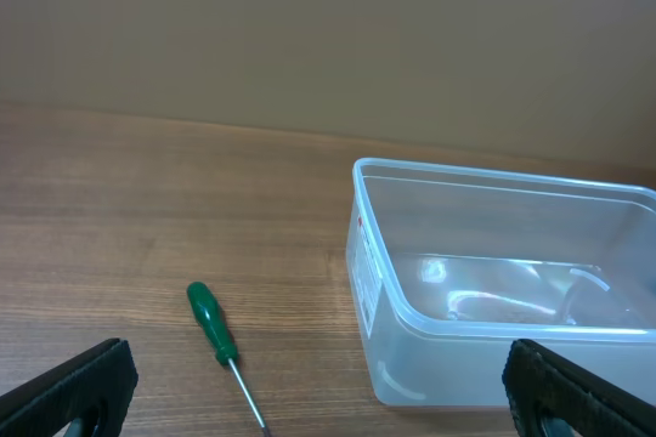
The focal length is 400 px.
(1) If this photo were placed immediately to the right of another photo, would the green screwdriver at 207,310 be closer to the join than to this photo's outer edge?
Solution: yes
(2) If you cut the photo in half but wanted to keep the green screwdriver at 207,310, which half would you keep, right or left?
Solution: left
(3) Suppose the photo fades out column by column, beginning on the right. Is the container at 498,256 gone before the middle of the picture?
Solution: yes
